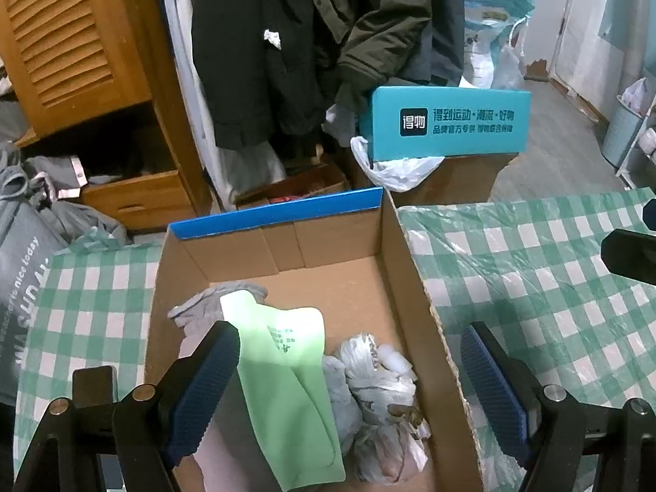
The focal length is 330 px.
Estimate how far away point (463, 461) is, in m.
0.184
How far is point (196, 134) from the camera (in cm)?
64.2
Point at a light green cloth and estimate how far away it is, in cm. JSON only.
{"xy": [282, 379], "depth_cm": 25.0}
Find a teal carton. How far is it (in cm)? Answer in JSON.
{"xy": [408, 120], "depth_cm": 55.0}
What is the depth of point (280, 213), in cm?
31.3
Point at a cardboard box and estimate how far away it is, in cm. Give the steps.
Pixel: (324, 179)
Edge pixels: (243, 194), (344, 175)
Apparent size = sqrt((344 - 243)^2 + (194 - 175)^2) = 103 px
Physical size ≈ 26.3 cm
Depth = focal length * physical size / apparent size = 330 * 26.3 / 103 = 84.3 cm
